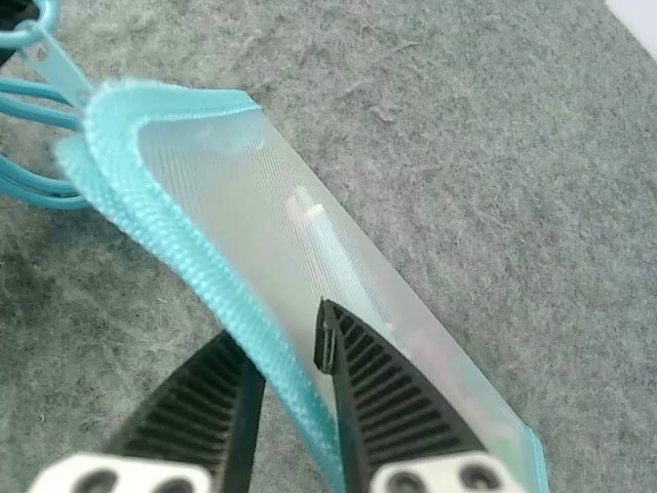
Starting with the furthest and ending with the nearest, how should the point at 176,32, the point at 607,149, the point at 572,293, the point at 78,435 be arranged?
the point at 607,149 → the point at 572,293 → the point at 176,32 → the point at 78,435

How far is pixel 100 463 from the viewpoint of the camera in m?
0.067

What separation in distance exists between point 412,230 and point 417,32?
0.439ft

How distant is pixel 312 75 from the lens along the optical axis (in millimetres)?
261

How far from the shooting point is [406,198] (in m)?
0.260

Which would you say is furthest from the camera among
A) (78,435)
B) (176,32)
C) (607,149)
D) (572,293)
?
(607,149)

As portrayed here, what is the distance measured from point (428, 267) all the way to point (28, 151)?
0.653ft

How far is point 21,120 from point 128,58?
5.8 cm

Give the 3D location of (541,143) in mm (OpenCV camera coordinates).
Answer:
(134, -68, 307)

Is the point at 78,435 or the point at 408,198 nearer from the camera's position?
the point at 78,435

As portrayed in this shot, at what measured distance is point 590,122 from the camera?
328 mm

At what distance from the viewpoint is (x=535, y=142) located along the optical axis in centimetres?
30.5

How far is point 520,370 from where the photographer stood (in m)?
0.256

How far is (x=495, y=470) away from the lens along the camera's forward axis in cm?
7.2

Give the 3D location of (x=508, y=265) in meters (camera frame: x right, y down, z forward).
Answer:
(0.100, 0.011, 0.272)

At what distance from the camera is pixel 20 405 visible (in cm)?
17.8

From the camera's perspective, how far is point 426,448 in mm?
80

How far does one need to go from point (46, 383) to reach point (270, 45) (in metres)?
0.197

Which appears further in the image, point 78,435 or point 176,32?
point 176,32

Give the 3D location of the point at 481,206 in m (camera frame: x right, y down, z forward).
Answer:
(0.086, -0.024, 0.277)

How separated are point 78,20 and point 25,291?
134 mm

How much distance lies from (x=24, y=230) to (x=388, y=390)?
17.7cm

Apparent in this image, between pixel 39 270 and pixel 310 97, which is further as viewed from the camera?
pixel 310 97
